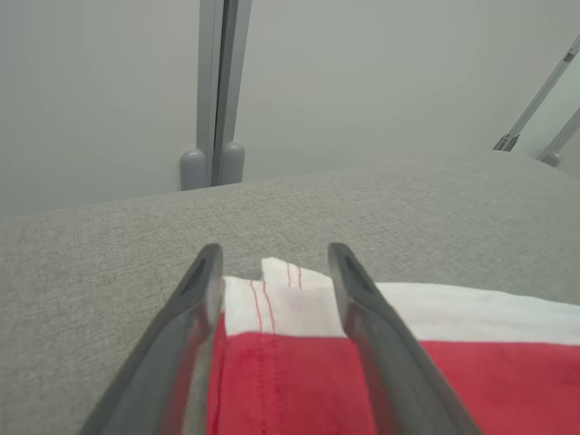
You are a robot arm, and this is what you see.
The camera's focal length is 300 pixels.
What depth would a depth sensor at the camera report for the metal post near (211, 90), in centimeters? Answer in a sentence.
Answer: Measured from the camera, the metal post near (211, 90) is 43.9 cm away.
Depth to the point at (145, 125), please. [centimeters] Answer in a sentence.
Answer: The distance between the lens and the point at (145, 125) is 41.7 cm.
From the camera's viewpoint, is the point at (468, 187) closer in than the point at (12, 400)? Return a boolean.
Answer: false
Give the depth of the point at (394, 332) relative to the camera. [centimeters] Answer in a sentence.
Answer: The z-distance from the camera to the point at (394, 332) is 7.1 cm.
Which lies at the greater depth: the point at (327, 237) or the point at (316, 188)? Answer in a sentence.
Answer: In terms of distance to the camera, between the point at (327, 237) and the point at (316, 188) the larger belongs to the point at (316, 188).
